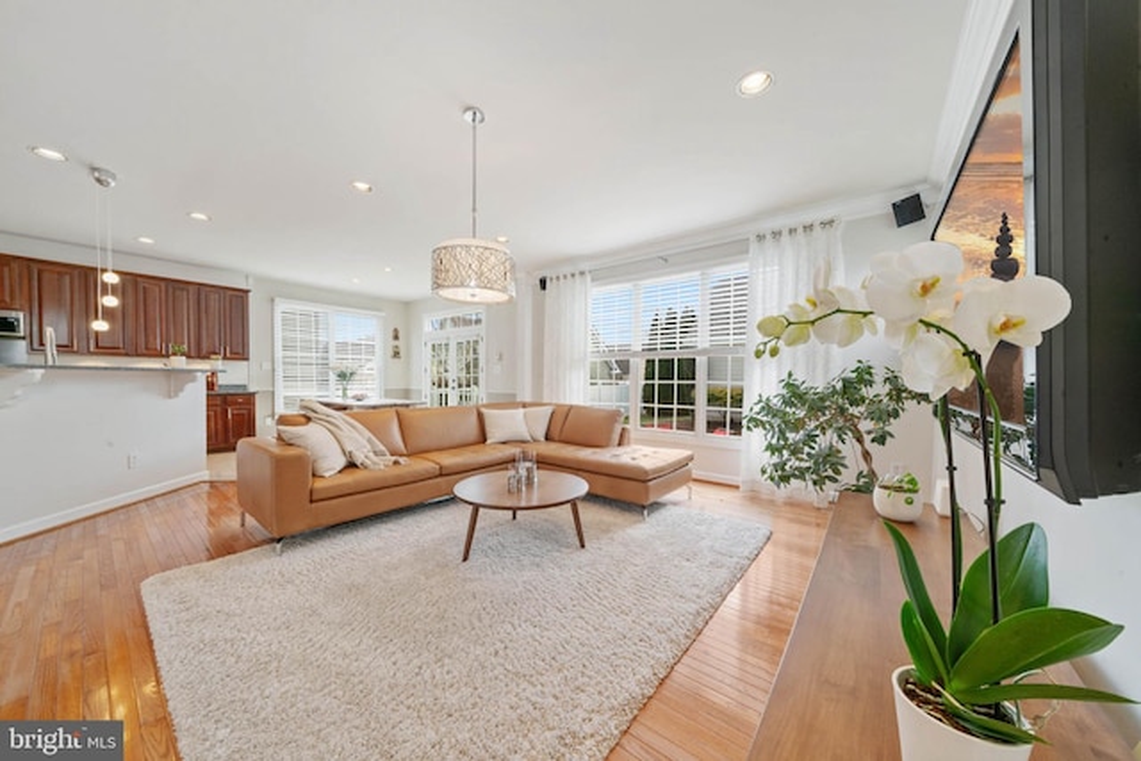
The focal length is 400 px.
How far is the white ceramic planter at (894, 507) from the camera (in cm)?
152.8
